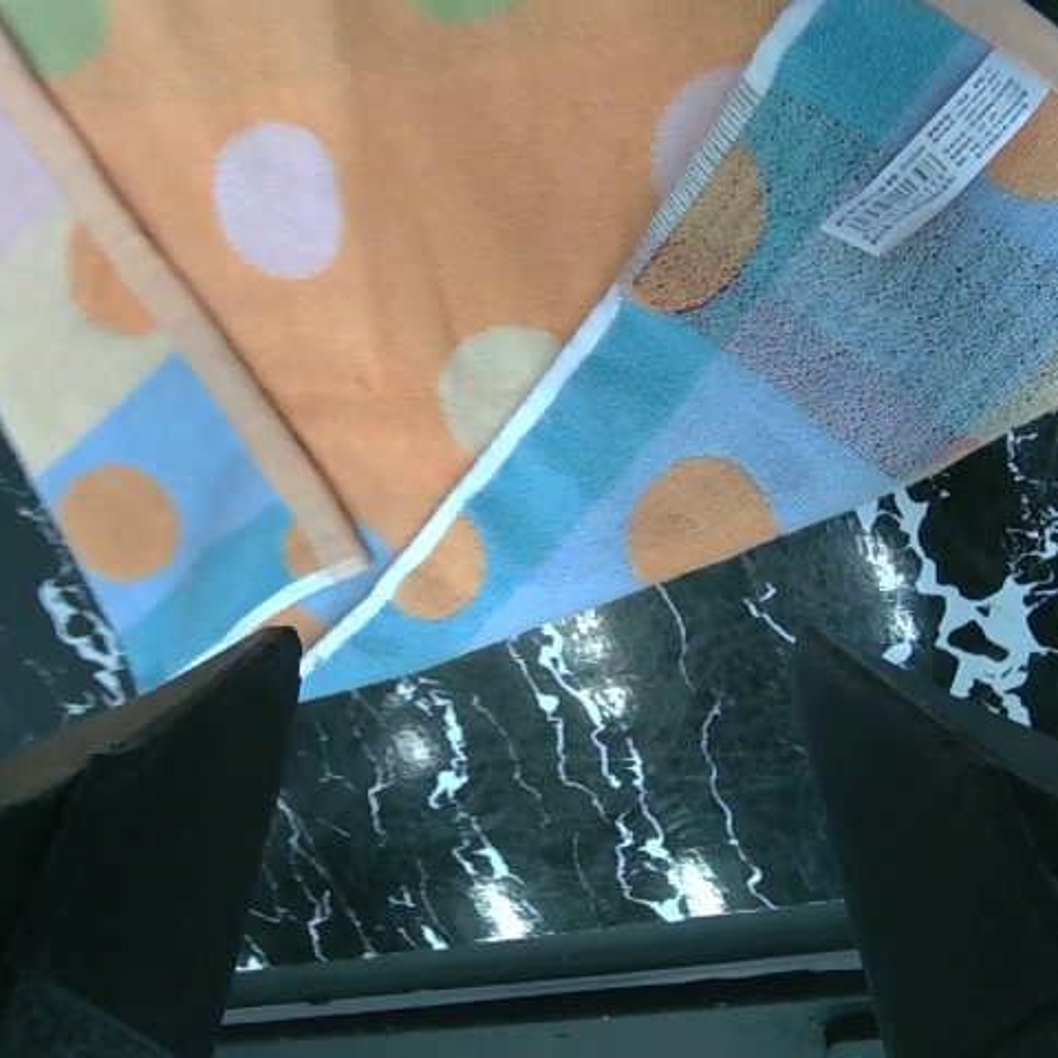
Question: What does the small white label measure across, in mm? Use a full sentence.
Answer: The physical width of the small white label comes out to 16 mm.

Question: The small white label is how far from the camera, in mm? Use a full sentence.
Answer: From the look of it, the small white label is 188 mm from the camera.

